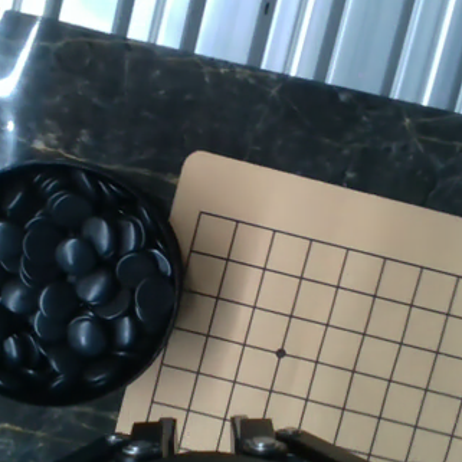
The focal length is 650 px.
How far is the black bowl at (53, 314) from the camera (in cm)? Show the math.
True size ≈ 12.7 cm
Opposite edges: (55, 161), (55, 405)
Size in pixels = 405 − 161 = 244 px
Depth = focal length × true size / size in pixels = 650 × 12.7 / 244 = 33.8 cm
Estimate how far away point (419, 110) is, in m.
0.38
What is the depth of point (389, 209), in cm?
38.5
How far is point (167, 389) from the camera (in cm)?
39.2
